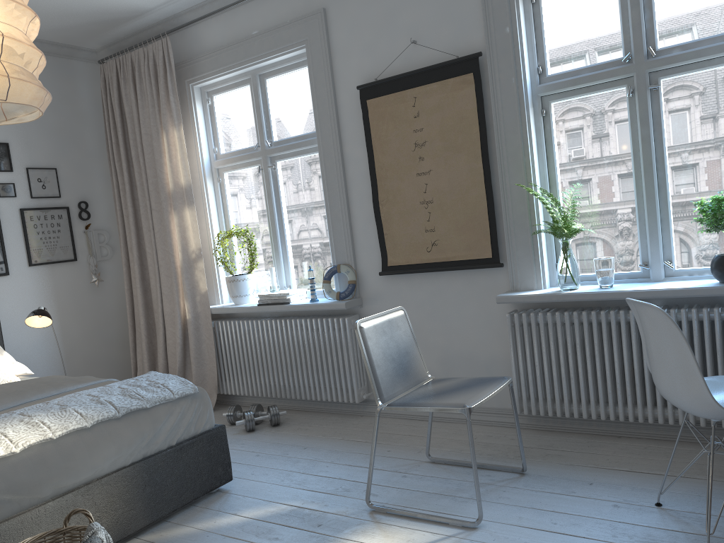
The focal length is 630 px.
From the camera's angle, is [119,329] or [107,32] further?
[119,329]

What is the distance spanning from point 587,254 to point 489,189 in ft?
2.01

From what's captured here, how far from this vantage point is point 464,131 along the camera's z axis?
133 inches

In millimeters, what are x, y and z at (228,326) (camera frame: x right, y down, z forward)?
(-951, 307, 4451)

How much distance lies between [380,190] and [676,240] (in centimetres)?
161

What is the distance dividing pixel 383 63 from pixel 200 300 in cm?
207

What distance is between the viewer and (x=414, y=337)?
2.97m

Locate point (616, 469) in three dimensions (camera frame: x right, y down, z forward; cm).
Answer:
(112, 82, 276)

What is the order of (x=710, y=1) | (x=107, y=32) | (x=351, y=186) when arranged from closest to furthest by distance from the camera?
(x=710, y=1), (x=351, y=186), (x=107, y=32)

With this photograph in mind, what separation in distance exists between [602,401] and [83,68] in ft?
14.7

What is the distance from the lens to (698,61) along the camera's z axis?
9.38ft

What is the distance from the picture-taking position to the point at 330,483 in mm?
2971

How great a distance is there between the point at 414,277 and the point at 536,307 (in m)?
0.74

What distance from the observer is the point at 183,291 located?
14.9ft

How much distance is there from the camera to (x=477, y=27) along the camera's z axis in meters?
3.31

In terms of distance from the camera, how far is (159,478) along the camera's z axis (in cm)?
272

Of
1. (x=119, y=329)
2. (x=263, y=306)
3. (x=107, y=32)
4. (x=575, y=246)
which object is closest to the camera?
(x=575, y=246)

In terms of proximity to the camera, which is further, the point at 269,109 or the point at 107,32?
the point at 107,32

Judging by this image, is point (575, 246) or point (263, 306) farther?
point (263, 306)

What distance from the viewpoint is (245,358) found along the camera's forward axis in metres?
4.40

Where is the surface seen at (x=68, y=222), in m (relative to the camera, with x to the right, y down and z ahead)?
(-2.22, -0.46, 4.75)

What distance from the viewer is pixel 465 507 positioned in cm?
256

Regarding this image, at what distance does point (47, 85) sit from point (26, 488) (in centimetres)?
349
